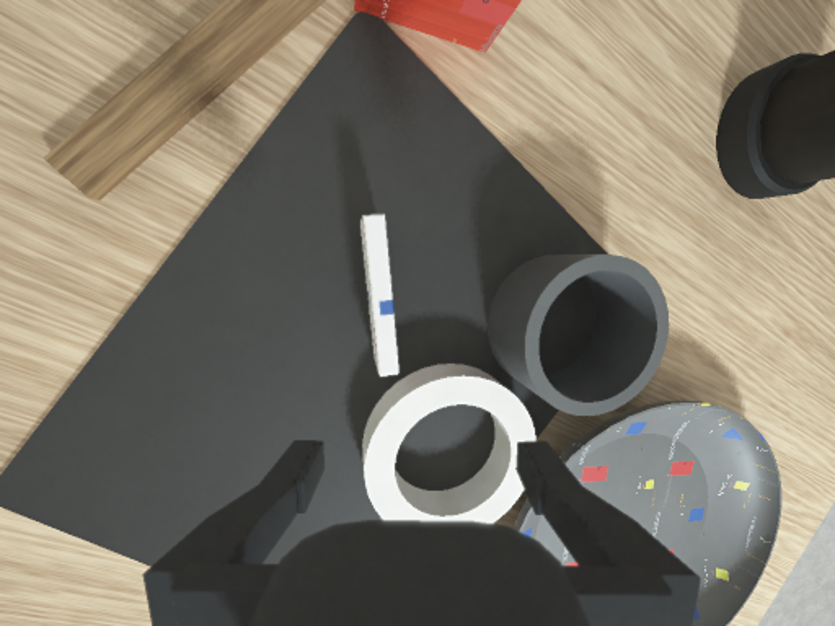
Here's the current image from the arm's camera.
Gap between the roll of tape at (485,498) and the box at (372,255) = 1.8 cm
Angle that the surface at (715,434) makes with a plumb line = 62 deg
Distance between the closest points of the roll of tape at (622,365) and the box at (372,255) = 6.6 cm
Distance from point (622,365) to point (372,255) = 16.9 cm
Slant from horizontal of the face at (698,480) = 1 deg
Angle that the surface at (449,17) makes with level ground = 90 deg
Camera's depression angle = 74 deg
